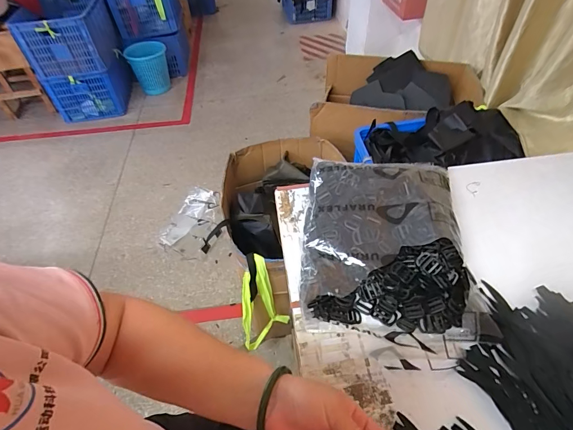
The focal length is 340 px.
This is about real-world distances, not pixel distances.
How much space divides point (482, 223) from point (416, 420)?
37.2 centimetres

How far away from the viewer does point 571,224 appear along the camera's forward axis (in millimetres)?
611

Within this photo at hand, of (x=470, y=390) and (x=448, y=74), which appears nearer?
(x=470, y=390)

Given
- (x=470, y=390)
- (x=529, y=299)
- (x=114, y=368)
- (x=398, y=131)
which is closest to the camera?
(x=114, y=368)

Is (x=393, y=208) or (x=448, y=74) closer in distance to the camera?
(x=393, y=208)

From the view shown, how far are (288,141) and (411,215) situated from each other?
28.61 inches

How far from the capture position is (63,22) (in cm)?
169.2

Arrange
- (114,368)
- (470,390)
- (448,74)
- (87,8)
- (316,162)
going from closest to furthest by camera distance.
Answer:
1. (114,368)
2. (470,390)
3. (316,162)
4. (448,74)
5. (87,8)

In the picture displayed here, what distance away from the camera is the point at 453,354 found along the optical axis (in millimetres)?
464

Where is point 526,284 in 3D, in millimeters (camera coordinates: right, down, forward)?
(379, 110, 536)

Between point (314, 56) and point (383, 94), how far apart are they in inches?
52.46

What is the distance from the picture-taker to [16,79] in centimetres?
207.4

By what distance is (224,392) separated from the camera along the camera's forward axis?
1.116ft

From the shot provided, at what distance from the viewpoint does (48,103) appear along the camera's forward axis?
207.0 cm

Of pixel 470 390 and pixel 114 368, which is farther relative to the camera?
pixel 470 390

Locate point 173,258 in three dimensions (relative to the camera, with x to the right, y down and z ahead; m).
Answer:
(-0.487, 0.186, 1.464)

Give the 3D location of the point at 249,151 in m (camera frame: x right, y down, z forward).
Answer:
(-0.130, -0.222, 1.181)

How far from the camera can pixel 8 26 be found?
5.495ft

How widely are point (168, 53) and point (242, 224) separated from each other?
1677mm

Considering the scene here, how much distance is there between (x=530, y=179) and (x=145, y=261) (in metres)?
1.384

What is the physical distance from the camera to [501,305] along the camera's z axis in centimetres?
49.2

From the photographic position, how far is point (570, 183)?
2.174 ft

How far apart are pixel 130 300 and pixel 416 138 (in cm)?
95.3
